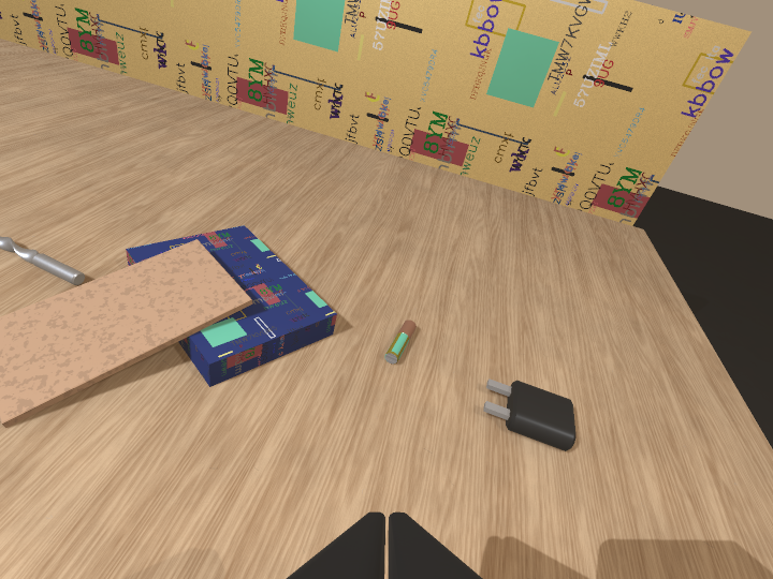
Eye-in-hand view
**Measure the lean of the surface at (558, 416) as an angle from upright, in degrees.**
90

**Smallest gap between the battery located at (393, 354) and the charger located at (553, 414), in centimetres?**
6

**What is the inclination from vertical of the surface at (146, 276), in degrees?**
78

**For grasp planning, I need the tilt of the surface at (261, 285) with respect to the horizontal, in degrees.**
0

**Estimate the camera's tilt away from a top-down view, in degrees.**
55

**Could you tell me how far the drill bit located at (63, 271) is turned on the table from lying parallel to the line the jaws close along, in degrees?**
22

